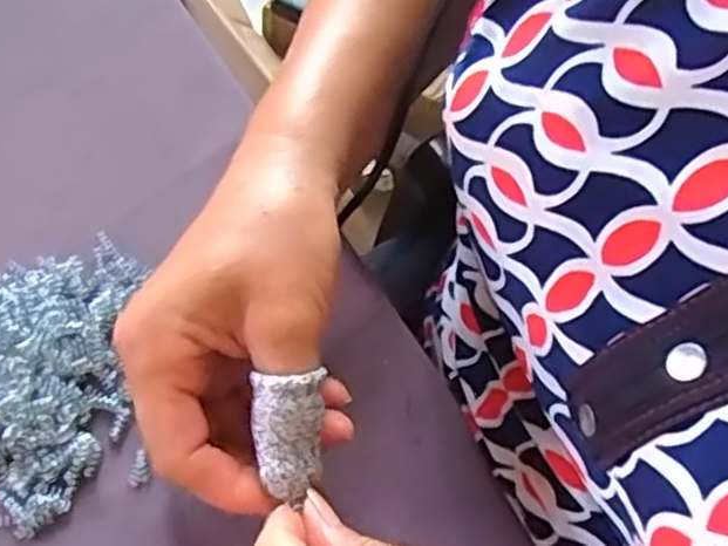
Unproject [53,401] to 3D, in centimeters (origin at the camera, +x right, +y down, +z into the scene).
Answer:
(-12.7, 5.2, 31.3)

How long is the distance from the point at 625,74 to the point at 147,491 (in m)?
0.232

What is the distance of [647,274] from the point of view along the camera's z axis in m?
0.226

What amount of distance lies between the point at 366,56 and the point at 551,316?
0.137 meters

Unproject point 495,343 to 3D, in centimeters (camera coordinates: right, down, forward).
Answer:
(5.3, 2.9, 32.4)

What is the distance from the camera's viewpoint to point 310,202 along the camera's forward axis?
0.889 feet

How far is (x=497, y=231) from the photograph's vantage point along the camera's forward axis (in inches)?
10.68

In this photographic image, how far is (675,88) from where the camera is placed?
0.213 meters

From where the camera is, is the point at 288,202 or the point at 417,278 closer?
the point at 288,202

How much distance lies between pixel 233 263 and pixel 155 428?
0.192ft

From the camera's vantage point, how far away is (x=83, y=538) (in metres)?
0.302

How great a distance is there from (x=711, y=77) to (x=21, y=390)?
268 millimetres

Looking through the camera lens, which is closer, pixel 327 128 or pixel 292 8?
pixel 327 128

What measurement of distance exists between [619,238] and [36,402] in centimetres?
22.9

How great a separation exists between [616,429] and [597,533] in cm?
7.9

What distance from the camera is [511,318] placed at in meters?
0.287

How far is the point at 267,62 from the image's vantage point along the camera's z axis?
2.999 feet

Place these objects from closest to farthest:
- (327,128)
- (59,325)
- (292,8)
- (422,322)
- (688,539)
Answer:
(688,539) → (327,128) → (59,325) → (422,322) → (292,8)

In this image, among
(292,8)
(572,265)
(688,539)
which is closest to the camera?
(688,539)

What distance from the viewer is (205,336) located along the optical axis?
10.02 inches

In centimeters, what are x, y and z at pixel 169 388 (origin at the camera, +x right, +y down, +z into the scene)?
(-6.3, 3.7, 24.9)

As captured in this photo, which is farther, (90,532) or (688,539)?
(90,532)

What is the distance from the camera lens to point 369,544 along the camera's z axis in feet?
0.802
